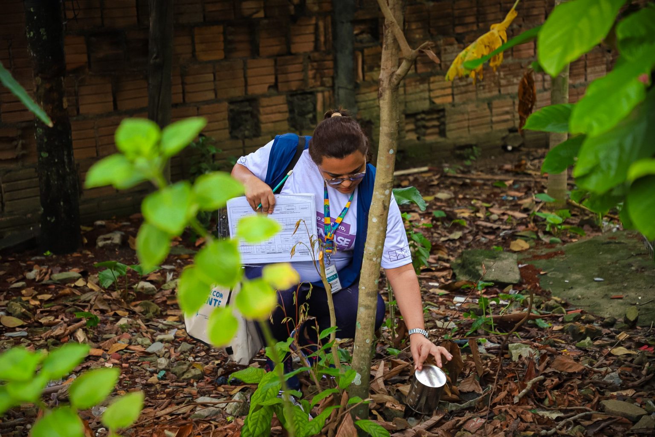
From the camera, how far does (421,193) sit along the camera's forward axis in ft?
22.5

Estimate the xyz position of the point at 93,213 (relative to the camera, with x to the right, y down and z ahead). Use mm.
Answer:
(-2043, -47, 5621)

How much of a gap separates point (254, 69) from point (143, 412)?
4.09 meters

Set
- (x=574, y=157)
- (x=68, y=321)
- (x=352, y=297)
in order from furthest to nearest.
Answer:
(x=68, y=321) → (x=352, y=297) → (x=574, y=157)

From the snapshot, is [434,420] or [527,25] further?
[527,25]

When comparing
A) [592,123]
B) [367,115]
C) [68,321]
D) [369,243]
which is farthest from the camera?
[367,115]

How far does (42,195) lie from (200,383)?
7.28ft

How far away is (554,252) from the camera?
5059 mm

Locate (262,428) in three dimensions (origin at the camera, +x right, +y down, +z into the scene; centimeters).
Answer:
(-23, 75, 229)

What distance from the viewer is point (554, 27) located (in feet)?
3.53

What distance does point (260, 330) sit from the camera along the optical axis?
3.17 meters

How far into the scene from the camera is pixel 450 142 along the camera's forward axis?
7766mm

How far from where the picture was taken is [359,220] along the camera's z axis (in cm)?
305

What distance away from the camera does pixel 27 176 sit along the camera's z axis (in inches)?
207

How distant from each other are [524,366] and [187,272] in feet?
8.11

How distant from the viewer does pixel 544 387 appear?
2.89m

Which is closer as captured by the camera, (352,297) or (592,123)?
(592,123)

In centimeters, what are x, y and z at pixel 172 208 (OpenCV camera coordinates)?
(-22, -1, 93)

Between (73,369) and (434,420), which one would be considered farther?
(73,369)

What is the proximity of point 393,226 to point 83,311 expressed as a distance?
7.21 feet

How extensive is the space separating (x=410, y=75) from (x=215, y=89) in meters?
2.36

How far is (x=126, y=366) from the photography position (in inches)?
139

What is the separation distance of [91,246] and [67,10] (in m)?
1.95
